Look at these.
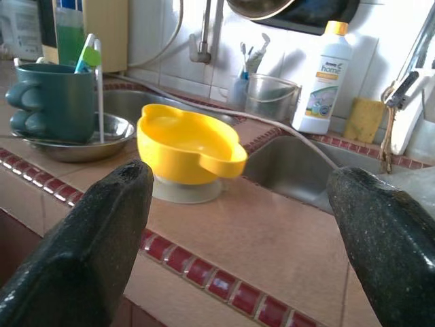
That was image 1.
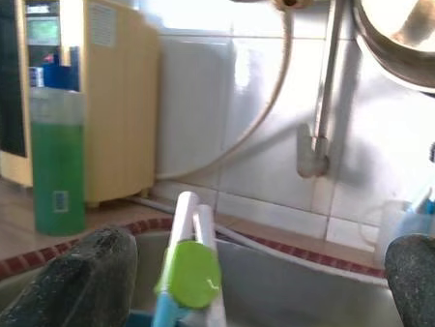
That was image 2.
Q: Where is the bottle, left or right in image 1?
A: right
